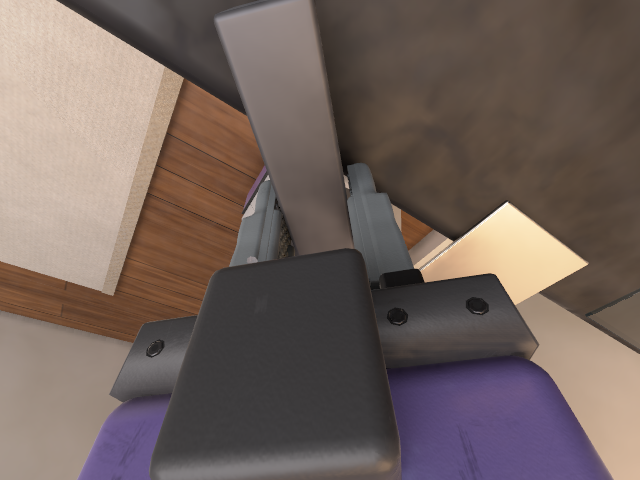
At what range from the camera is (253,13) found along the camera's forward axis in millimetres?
83

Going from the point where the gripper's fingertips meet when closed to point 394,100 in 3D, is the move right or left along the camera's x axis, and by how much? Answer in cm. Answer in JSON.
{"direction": "right", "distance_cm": 3.6}

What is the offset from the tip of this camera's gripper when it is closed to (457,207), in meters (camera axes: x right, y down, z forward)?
(0.084, 0.005, 0.021)

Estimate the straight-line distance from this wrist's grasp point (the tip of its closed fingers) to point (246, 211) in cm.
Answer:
77.6

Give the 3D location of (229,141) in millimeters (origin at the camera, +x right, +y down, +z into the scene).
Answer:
(-292, -317, 943)

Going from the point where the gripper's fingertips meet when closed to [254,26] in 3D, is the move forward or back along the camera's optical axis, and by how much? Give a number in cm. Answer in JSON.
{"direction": "back", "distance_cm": 7.2}

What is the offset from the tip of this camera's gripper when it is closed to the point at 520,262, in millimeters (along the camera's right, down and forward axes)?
(143, 40, 51)

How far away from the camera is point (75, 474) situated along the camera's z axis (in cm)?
128.5

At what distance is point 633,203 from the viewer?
0.179 m

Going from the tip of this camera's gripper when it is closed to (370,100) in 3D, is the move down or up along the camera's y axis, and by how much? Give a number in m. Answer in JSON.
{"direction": "up", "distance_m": 0.040}

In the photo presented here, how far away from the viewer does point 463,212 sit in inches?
7.09

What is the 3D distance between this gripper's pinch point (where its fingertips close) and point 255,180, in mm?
931

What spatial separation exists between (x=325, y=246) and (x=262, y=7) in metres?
0.094

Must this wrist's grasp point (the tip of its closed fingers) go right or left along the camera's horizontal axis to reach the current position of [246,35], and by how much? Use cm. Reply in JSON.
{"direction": "left", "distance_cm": 2.1}

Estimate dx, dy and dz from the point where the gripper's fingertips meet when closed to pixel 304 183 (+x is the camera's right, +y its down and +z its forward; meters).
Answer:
(-0.005, 0.001, -0.036)

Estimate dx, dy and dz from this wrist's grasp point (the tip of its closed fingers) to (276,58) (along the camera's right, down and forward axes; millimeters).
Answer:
(-12, -32, -66)

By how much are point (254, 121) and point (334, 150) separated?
0.031 meters

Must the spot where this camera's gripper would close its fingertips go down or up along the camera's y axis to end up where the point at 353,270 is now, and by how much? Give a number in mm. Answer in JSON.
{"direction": "down", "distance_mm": 30}

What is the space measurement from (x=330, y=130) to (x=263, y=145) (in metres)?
0.025

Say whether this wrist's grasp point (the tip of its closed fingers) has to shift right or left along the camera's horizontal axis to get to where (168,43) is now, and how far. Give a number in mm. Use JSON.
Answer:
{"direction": "left", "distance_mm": 61}
